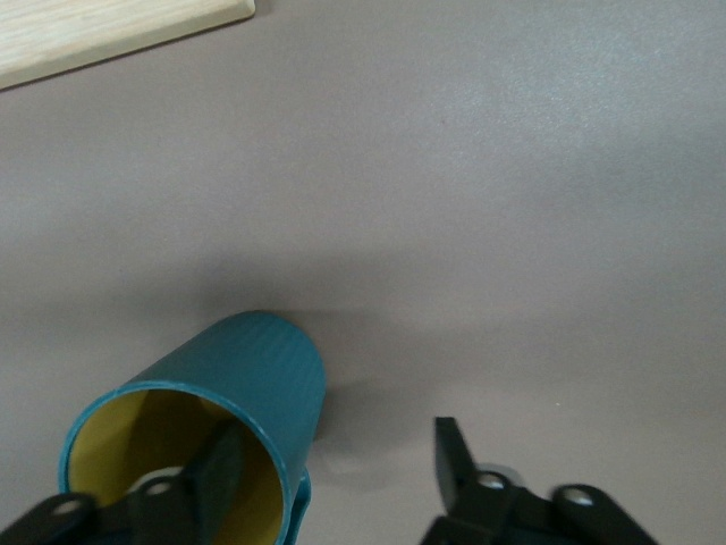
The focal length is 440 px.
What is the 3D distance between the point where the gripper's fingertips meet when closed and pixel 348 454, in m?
0.087

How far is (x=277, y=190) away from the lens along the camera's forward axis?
22.0 cm

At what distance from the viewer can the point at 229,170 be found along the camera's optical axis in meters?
0.220

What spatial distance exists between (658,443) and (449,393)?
11.3 cm

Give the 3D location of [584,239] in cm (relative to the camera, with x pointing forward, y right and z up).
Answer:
(21.4, 10.7, 1.7)

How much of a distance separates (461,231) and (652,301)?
0.102 m

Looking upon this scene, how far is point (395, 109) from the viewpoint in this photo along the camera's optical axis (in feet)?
0.688

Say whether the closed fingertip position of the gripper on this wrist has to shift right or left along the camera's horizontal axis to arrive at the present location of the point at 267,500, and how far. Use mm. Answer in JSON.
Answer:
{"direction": "left", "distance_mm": 27}

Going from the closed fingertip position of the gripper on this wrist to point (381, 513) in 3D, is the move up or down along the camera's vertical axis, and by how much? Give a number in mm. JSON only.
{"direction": "down", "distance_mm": 75}

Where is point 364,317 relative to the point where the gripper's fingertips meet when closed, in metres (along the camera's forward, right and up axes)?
(0.064, 0.010, 0.037)

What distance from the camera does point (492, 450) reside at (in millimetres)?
235

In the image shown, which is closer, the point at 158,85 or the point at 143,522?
the point at 143,522

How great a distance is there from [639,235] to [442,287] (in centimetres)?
9.8

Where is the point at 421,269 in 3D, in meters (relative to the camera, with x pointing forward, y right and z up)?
(0.222, 0.028, 0.002)

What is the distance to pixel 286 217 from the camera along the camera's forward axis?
22.2 centimetres

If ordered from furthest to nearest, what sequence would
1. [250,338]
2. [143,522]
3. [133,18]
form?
[133,18]
[250,338]
[143,522]

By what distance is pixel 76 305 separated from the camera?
0.234m

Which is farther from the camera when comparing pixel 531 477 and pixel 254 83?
pixel 531 477

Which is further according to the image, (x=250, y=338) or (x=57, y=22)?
(x=57, y=22)

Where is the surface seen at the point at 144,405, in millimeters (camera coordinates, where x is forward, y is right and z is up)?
(176, -89, -53)

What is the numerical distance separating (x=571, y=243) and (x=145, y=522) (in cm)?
20.3

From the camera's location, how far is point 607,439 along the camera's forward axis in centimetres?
23.0

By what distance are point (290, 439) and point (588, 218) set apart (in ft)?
0.558

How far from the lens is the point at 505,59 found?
203 mm

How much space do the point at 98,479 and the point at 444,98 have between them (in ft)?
0.687

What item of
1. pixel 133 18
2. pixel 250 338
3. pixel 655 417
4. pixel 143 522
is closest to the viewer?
pixel 143 522

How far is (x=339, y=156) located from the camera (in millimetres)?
215
